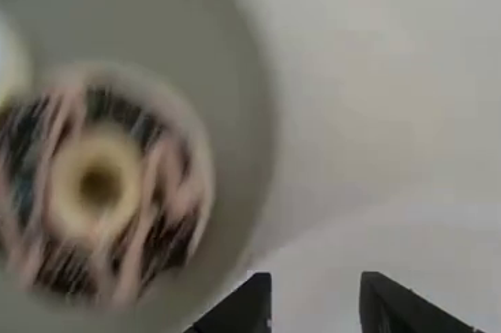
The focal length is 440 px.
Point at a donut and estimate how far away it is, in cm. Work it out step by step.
Pixel: (92, 183)
Opposite edges: (30, 96), (161, 271)
Size in the image = √((161 − 30)² + (271 − 96)²) = 219 px
True size ≈ 6.8 cm
Distance from the camera = focal length × true size ÷ size in the image = 440 × 6.8 ÷ 219 = 13.7 cm
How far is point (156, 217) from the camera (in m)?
0.142
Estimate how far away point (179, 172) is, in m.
0.145
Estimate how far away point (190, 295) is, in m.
0.160
